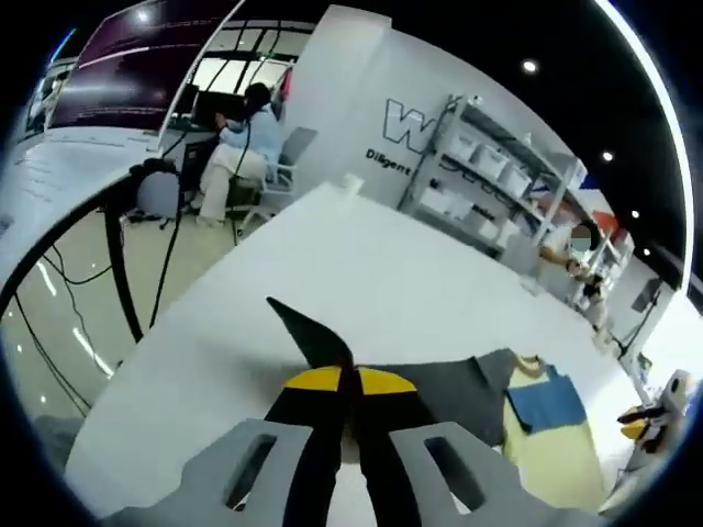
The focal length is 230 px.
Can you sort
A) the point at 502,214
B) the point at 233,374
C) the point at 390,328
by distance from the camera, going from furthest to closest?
the point at 502,214 → the point at 390,328 → the point at 233,374

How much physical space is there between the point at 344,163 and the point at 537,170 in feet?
7.890

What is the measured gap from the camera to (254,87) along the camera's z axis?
1.291 m

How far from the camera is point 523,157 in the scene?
2001 mm

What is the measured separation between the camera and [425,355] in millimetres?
296

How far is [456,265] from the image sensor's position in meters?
0.698

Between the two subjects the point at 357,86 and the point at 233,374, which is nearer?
the point at 233,374

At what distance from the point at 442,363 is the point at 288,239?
33.4 cm

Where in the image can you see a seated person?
(245,143)

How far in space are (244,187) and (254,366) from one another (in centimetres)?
186.2

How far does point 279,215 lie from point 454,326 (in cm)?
42.9

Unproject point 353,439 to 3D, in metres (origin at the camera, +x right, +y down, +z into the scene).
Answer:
(-0.002, 0.156, 0.163)

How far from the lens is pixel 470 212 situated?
2.380 metres

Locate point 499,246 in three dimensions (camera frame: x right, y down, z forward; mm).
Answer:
(1508, -174, 2122)

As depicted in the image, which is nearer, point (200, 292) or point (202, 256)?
point (200, 292)

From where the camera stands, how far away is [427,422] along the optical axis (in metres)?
0.060

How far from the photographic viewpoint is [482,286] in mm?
647

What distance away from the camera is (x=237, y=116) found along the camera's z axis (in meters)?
1.451
